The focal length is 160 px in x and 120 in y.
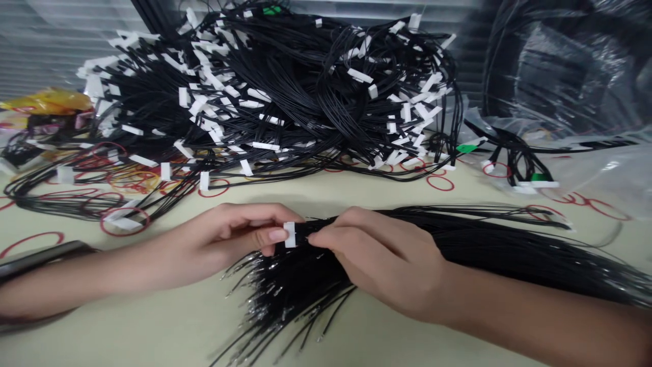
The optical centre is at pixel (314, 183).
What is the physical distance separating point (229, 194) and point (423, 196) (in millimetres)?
246

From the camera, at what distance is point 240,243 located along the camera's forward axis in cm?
11.5

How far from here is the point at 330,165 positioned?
22.6cm

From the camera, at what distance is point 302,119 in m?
0.213

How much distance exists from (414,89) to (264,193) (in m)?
0.274

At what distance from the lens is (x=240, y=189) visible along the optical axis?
0.203 metres

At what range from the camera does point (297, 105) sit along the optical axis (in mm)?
209

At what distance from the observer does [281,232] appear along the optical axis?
123 millimetres

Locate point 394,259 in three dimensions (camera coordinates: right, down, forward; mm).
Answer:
(39, 49, 78)

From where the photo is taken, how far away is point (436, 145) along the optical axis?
291 mm

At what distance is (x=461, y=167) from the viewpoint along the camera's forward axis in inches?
10.13

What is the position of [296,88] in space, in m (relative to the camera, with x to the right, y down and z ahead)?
(-0.022, -0.160, 0.207)

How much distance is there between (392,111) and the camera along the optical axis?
9.02 inches

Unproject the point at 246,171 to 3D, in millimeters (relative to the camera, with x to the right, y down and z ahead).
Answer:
(-83, -19, 200)
